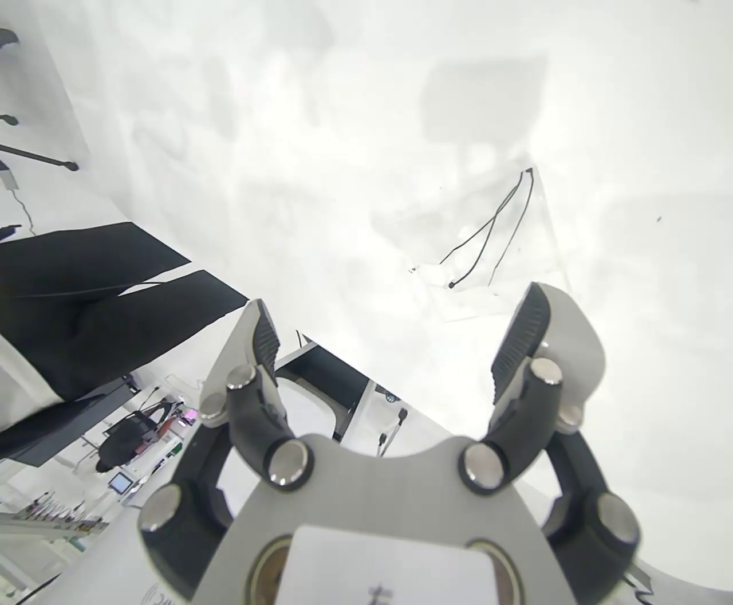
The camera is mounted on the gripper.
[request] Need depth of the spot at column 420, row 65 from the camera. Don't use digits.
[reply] six inches
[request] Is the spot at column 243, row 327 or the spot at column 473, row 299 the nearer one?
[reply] the spot at column 243, row 327
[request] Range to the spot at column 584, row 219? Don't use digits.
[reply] seven inches
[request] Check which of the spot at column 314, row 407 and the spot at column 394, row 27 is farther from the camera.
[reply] the spot at column 314, row 407
